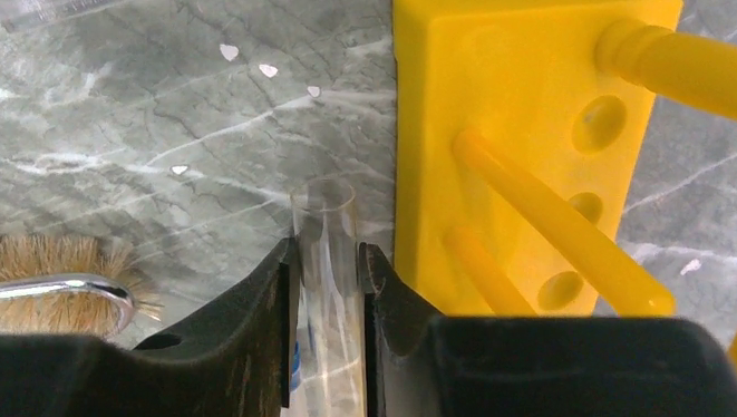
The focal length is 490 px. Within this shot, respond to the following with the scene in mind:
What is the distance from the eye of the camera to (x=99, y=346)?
1.49 inches

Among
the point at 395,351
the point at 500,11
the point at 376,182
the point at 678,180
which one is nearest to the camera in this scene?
the point at 395,351

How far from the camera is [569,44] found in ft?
0.413

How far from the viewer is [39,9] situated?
0.337ft

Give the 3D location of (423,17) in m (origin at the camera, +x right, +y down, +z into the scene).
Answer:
(0.013, -0.046, 0.114)

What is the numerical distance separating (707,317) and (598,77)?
170 mm

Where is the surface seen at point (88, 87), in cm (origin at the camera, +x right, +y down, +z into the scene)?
(-6.8, -2.9, 11.4)

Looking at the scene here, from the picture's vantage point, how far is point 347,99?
13.3 centimetres

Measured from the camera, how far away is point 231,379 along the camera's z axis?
6.8cm

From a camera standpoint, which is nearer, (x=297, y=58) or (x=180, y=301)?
(x=297, y=58)

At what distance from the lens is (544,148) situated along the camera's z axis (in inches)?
5.59

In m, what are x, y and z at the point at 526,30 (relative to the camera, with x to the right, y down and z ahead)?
(0.039, -0.044, 0.121)

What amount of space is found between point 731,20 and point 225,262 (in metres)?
0.176

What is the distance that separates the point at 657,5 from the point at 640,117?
32 mm

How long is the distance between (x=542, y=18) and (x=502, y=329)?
0.106 metres

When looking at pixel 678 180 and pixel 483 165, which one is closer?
pixel 483 165

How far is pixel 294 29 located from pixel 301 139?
0.030 m

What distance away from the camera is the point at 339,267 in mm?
155

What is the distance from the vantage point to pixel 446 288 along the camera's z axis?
0.161 metres

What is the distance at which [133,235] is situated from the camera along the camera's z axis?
13.7 cm

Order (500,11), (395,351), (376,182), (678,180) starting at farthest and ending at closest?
(678,180) > (376,182) > (500,11) > (395,351)

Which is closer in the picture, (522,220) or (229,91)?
(229,91)

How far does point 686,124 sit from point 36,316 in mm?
213
